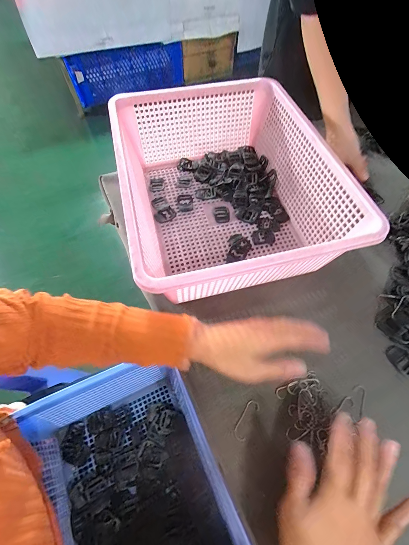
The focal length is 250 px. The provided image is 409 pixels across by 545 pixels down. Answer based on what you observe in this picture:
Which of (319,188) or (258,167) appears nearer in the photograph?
(319,188)

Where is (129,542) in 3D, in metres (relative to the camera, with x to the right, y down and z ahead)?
(-0.100, 0.363, 0.340)

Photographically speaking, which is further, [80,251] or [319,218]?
[80,251]

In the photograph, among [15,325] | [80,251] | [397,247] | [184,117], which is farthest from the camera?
[80,251]

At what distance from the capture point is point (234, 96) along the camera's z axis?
495 millimetres

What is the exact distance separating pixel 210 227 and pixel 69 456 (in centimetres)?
42.7

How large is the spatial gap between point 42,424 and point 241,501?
29.3cm

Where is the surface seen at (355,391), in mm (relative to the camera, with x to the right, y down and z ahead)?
(197, 155, 330)

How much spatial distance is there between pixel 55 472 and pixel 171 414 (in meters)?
0.17

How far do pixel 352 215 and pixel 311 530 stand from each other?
343 mm

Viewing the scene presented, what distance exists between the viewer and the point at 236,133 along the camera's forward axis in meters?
0.55

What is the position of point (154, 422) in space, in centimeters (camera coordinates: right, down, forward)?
(-8.0, 24.1, 40.7)

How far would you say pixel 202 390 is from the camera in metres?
0.33

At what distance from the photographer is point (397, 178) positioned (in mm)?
548

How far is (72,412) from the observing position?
1.283 ft

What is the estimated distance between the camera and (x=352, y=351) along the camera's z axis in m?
0.36

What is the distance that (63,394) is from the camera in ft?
1.12

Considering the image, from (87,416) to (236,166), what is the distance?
21.09 inches

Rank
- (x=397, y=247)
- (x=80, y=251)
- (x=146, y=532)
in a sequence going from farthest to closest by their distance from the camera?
(x=80, y=251) → (x=397, y=247) → (x=146, y=532)

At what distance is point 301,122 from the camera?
41.9 centimetres

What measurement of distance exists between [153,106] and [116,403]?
536 millimetres

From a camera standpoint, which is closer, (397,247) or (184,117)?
(397,247)

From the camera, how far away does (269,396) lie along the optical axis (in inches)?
12.72
